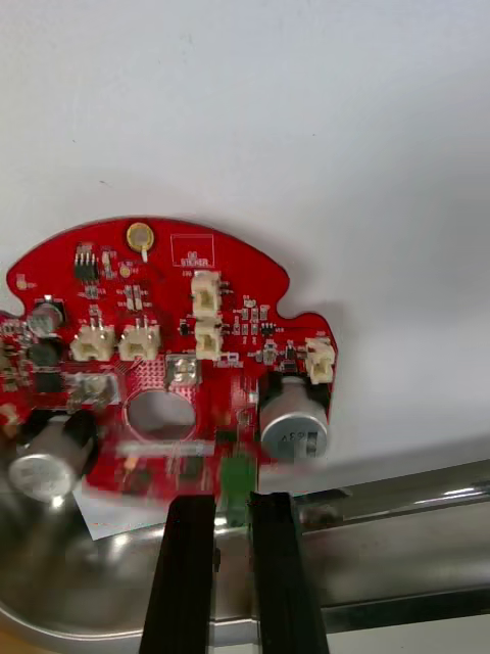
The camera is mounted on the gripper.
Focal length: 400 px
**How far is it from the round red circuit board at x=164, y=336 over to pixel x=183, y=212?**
31 mm

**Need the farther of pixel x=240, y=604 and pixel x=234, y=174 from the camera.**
Pixel x=240, y=604

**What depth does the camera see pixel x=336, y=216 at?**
99 mm

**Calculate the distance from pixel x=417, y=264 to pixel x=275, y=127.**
50 mm

